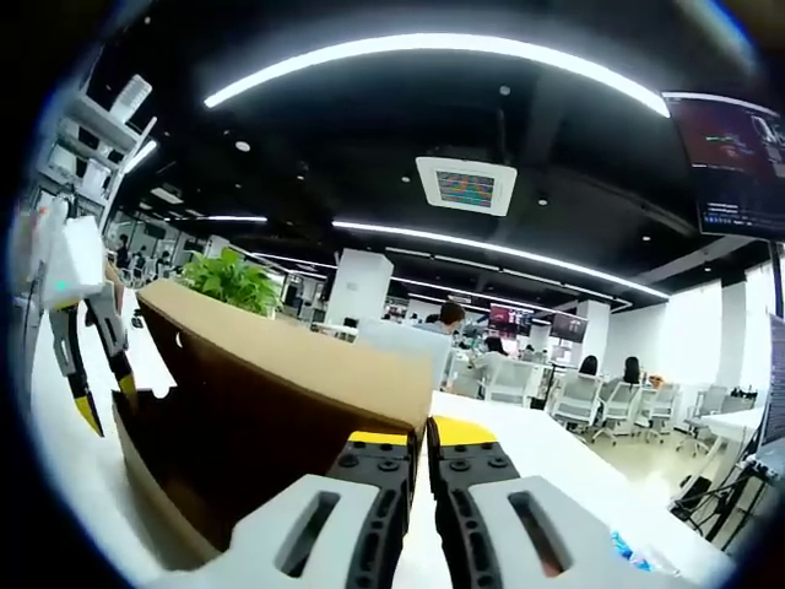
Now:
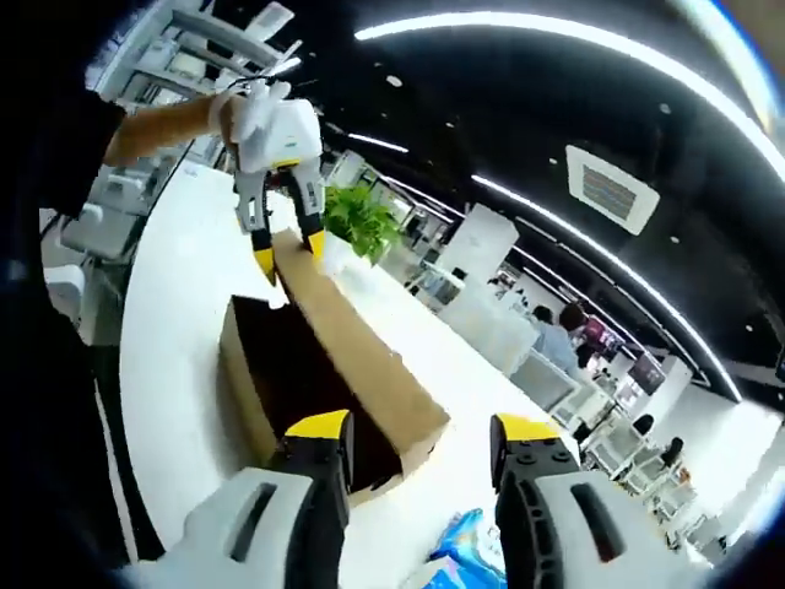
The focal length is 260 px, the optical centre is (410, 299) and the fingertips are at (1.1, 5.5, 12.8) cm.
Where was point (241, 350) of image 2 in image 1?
[139, 458]
